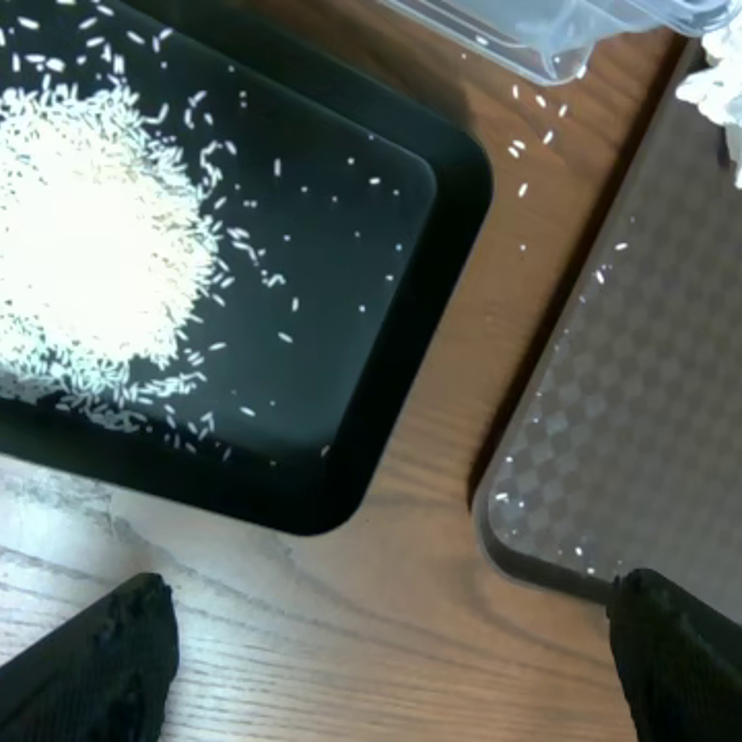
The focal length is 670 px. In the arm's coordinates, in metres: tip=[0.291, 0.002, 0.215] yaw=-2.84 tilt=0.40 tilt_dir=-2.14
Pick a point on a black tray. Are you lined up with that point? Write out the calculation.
Black tray: pixel (322, 413)
Where the gripper would land: (234, 350)
Gap right in the image: about 0.040 m
Gap up in the image: about -0.031 m
Image right, in the arm's axes = (cos(yaw), sin(yaw)) = (cos(-2.84), sin(-2.84)) = (-0.955, -0.297)
Image up, in the arm's axes = (-sin(yaw), cos(yaw)) = (0.297, -0.955)
Move = gap right * image right + gap up * image up = 0.040 * (-0.955, -0.297) + (-0.031) * (0.297, -0.955) = (-0.047, 0.018) m
Goal = tip + move = (0.291, 0.002) + (-0.047, 0.018) = (0.244, 0.020) m
Length of the move = sqrt((-0.047)^2 + 0.018^2) = 0.050 m
Lined up (within 0.02 m)? 0.050 >= 0.02, so no
